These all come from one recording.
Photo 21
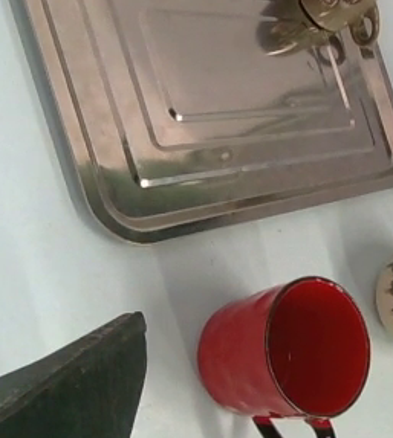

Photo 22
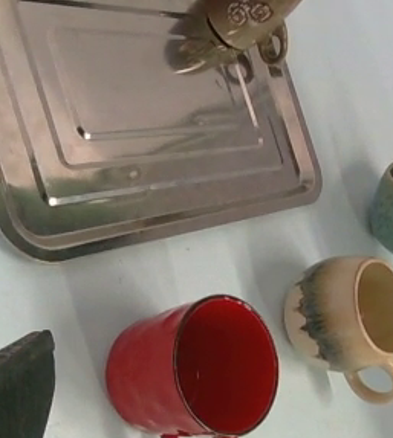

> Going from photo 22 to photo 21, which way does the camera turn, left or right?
left
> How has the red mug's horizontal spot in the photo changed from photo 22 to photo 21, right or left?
right
